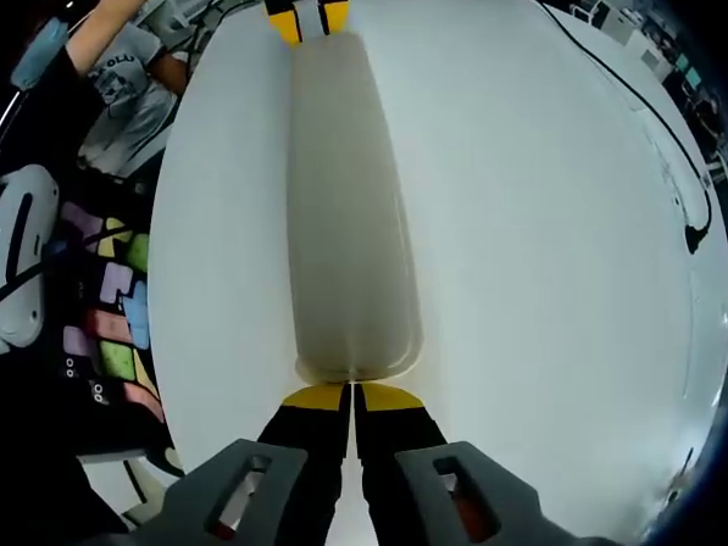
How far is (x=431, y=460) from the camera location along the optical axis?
53 mm

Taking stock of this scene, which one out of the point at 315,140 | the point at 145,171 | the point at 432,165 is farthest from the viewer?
the point at 145,171

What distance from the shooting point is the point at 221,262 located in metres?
0.150

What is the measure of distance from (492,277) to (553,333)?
0.057 meters

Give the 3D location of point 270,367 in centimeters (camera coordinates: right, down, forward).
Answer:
(-5.5, 5.6, 13.7)

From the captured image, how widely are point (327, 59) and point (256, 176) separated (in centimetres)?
10.2

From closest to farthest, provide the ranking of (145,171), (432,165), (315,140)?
1. (315,140)
2. (432,165)
3. (145,171)

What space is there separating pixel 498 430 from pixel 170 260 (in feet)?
0.834

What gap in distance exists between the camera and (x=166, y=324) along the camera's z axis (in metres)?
0.148

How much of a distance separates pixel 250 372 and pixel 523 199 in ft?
0.664

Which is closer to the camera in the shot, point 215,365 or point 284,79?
point 215,365

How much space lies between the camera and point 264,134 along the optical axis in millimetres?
163

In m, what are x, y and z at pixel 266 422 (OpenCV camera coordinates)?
(-0.059, 0.093, 0.132)

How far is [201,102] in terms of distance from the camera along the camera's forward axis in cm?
18.2

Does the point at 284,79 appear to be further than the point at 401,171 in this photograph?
Yes

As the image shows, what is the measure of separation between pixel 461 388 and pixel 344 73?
0.210 metres

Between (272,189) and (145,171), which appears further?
(145,171)

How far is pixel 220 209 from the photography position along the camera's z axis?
157 mm

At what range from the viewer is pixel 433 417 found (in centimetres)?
12.5

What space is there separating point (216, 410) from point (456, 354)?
157mm

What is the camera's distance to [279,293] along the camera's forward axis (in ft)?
0.470

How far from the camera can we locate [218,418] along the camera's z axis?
0.135m

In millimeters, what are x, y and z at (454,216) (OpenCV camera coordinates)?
(53, -33, 141)
